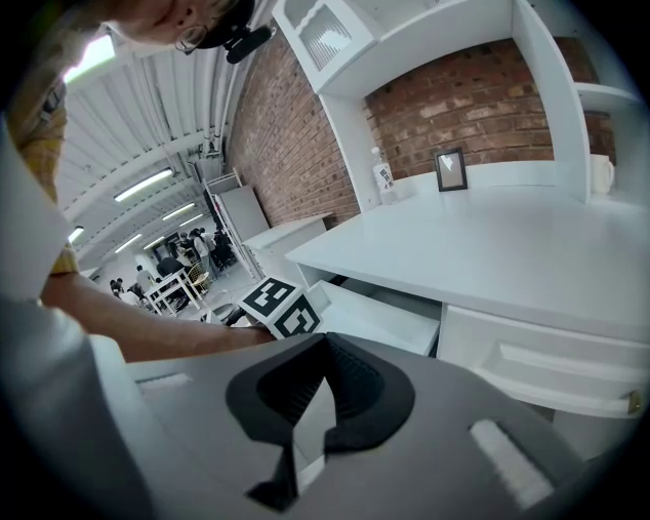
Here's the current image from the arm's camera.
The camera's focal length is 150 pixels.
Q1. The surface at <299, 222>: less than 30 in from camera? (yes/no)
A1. No.

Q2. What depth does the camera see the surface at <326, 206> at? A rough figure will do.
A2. Approximately 115 cm.

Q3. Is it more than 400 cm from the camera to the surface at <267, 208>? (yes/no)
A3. No.

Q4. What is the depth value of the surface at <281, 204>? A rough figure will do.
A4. Approximately 171 cm.

